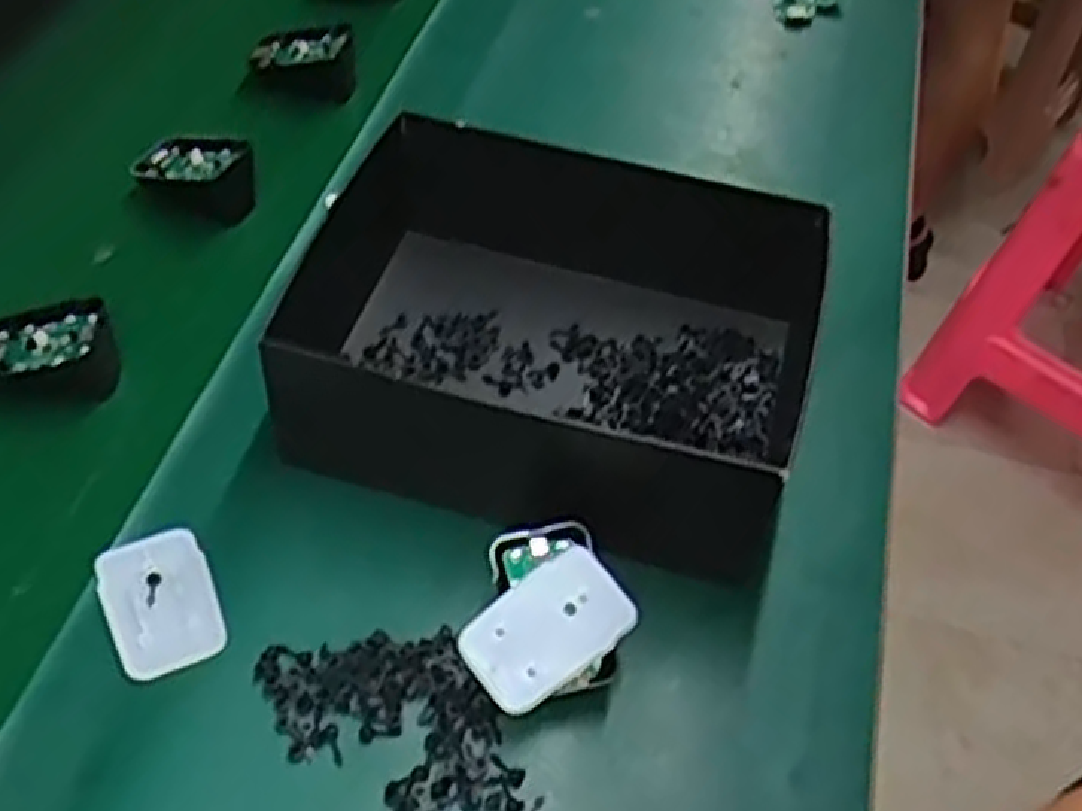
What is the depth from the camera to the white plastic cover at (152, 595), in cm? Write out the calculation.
Edge pixels: (139, 538), (182, 669)
Physical size across the view ≈ 5.9 cm
Size in the image = √((182 - 139)² + (669 - 538)²) = 138 px
Focal length ≈ 1130 px
Distance = focal length × physical size / size in the image = 1130 × 5.9 / 138 = 48.3 cm
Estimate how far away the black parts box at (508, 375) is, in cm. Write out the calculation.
Edge pixels: (283, 295), (800, 422)
Physical size across the view ≈ 26.3 cm
Size in the image = √((800 - 283)² + (422 - 295)²) = 532 px
Distance = focal length × physical size / size in the image = 1130 × 26.3 / 532 = 55.9 cm
